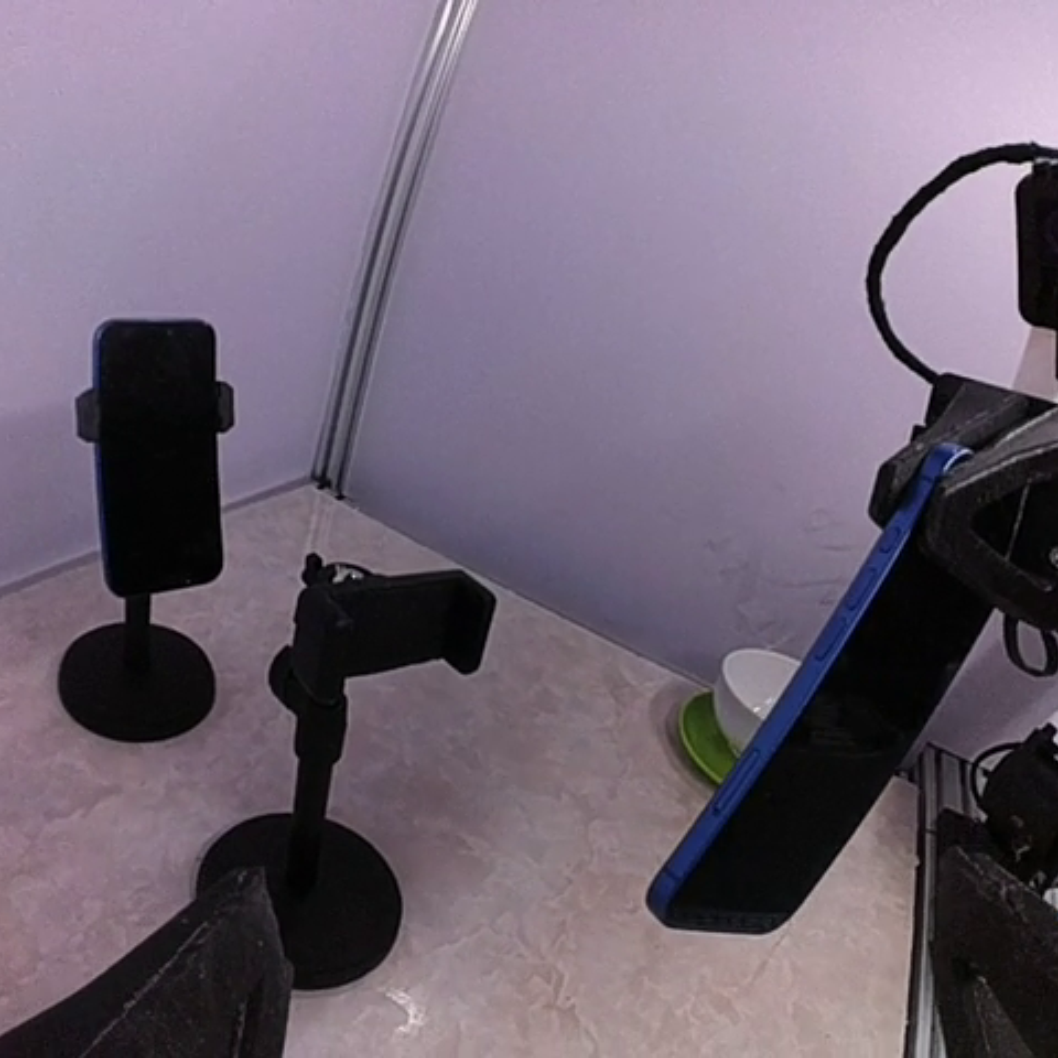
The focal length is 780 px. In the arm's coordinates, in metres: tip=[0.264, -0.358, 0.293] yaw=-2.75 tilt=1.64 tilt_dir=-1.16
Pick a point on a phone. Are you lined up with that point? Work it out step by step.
Phone: at (153, 450)
Going straight down, the gripper lands: below the image
Gap right in the image ≈ -0.216 m
Gap up in the image ≈ 0.279 m
Image right, in the arm's axes = (cos(yaw), sin(yaw)) = (cos(-2.75), sin(-2.75)) = (-0.924, -0.382)
Image up, in the arm's axes = (-sin(yaw), cos(yaw)) = (0.382, -0.924)
Move = gap right × image right + gap up × image up = -0.216 × (-0.924, -0.382) + 0.279 × (0.382, -0.924) = (0.306, -0.175) m
New position = tip + move = (0.264, -0.358) + (0.306, -0.175) = (0.570, -0.533) m
Length of the move = √(0.306² + (-0.175)²) = 0.353 m
Lined up (within 0.02 m)? 0.353 ≥ 0.02, so no
